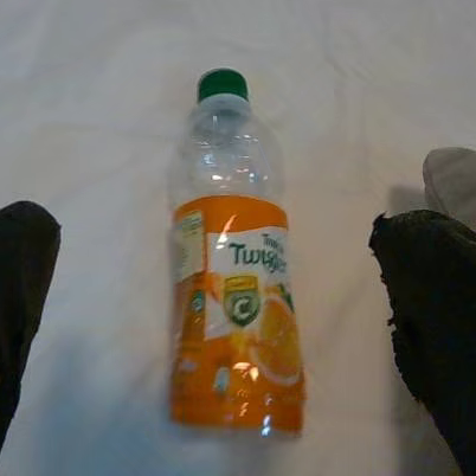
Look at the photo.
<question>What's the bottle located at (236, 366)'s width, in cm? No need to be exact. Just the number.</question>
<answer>5</answer>
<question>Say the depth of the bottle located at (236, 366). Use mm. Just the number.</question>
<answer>187</answer>
